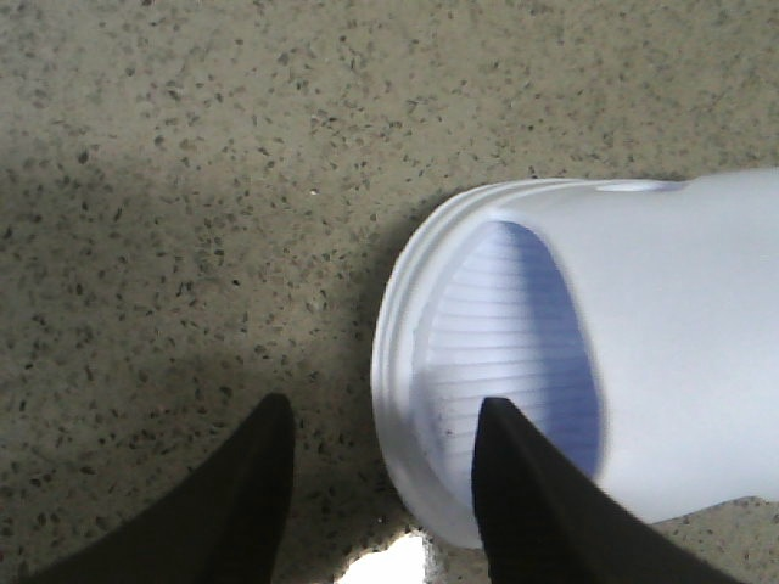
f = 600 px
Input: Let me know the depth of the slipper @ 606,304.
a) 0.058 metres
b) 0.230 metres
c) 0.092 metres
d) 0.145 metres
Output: d)
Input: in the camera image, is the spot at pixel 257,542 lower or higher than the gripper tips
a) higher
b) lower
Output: b)
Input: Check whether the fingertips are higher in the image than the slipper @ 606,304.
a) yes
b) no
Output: b)
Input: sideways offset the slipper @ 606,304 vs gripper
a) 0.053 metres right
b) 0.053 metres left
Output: a)
